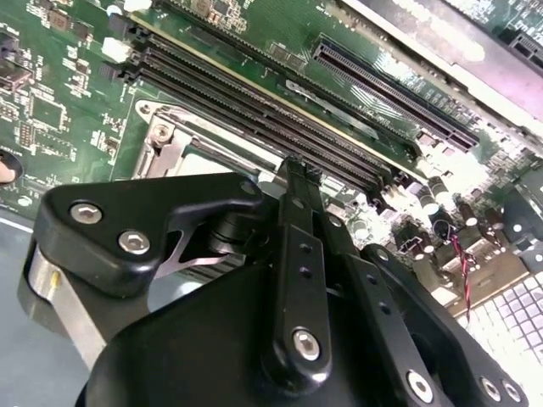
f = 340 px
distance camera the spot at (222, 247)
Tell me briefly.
The distance from the camera to the spot at (222, 247) is 10.9 cm.
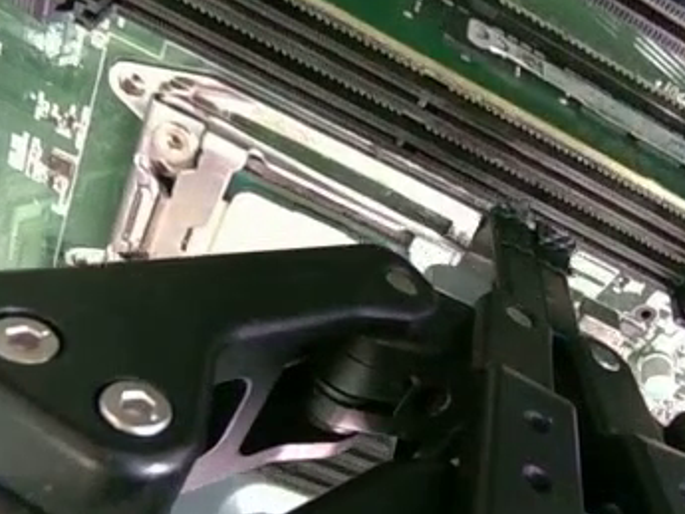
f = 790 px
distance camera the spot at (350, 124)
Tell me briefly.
The distance from the camera to the spot at (350, 124) is 16.2 cm.
